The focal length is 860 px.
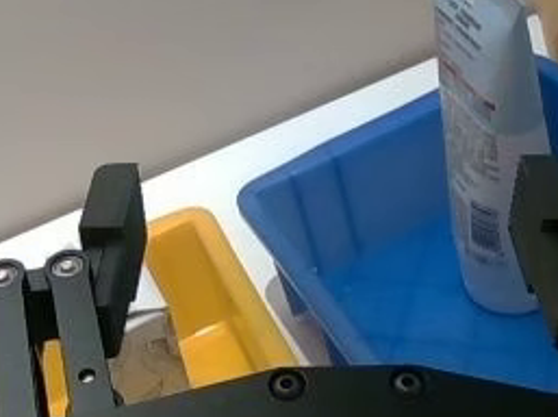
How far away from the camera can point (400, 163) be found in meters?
0.44

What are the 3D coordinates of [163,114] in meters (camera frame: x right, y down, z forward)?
(-0.069, -0.057, 0.511)

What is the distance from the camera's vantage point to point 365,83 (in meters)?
0.57

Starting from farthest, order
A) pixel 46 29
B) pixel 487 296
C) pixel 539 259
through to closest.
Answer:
pixel 46 29 → pixel 487 296 → pixel 539 259

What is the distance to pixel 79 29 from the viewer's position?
0.46m

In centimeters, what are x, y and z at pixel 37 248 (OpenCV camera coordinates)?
(-14.3, 2.3, 51.9)

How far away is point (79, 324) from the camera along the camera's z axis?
150 mm

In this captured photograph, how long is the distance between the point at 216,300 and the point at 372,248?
0.09 m

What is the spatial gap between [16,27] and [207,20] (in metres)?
0.11

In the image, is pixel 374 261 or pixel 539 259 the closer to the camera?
pixel 539 259

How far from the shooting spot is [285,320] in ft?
1.42

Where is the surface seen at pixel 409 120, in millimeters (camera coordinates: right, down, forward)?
(66, -45, 427)

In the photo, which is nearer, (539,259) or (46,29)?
(539,259)

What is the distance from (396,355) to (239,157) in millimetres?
188

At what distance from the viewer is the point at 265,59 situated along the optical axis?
0.52 metres

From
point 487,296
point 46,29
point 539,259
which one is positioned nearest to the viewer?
point 539,259

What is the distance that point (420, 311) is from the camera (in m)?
0.43

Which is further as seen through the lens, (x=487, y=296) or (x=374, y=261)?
(x=374, y=261)

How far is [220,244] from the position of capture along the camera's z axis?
1.300 feet

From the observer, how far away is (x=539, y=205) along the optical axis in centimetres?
16.8

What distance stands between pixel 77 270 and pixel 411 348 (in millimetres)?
276

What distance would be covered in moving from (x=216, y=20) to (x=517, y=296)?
0.741 ft

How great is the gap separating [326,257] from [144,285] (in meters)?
0.14
